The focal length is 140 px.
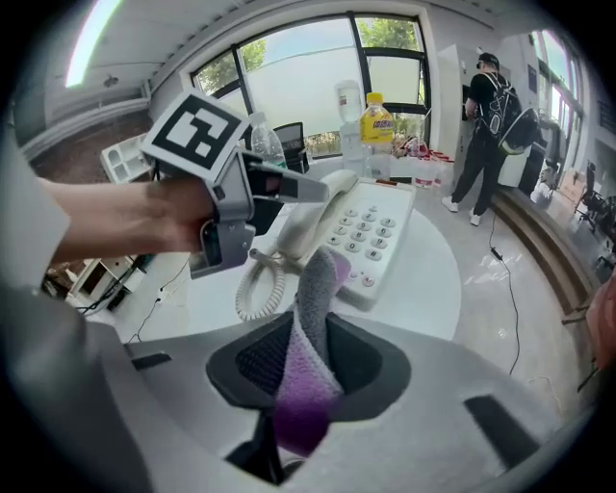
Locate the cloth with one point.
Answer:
(313, 327)

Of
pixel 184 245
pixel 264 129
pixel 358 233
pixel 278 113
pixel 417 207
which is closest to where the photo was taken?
pixel 184 245

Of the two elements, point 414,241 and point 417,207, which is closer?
point 414,241

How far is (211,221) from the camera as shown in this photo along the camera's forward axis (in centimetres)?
12.0

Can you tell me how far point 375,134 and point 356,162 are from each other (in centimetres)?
164.3

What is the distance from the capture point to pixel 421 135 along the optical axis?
5.126 ft

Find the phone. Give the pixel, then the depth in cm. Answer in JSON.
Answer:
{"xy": [371, 237], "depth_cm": 18.5}

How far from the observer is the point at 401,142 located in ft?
5.667

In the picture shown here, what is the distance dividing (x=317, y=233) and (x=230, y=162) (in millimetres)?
151

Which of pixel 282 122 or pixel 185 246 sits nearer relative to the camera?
pixel 185 246

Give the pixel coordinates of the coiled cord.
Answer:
(257, 284)

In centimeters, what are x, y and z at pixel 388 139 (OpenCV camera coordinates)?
(15.3, -20.1, 22.6)

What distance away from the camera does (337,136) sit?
193.4cm

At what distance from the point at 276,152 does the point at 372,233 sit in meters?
0.244

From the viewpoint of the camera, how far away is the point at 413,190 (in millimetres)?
209

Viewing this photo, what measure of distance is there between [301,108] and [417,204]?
2.085 m

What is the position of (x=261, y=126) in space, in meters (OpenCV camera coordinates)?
(-0.096, -0.230, 0.235)

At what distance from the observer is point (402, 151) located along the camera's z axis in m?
1.645

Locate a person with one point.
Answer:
[496,105]

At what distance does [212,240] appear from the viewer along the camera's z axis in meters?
0.124

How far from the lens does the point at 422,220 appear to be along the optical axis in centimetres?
24.6
